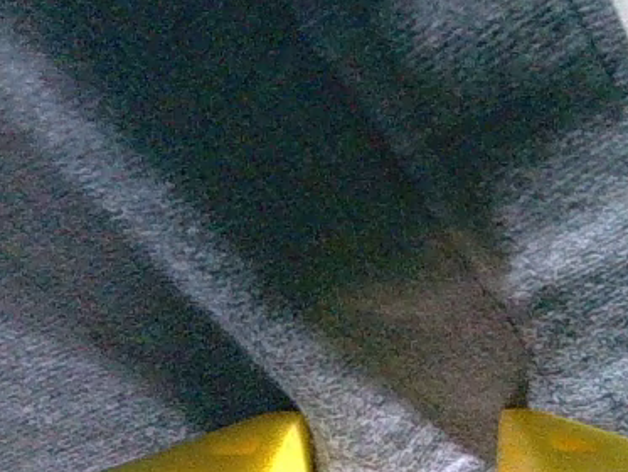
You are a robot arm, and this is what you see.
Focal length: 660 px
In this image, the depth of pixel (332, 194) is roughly 3 in.
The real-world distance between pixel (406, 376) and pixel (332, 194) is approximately 1 in.
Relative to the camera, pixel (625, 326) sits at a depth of 3 in.
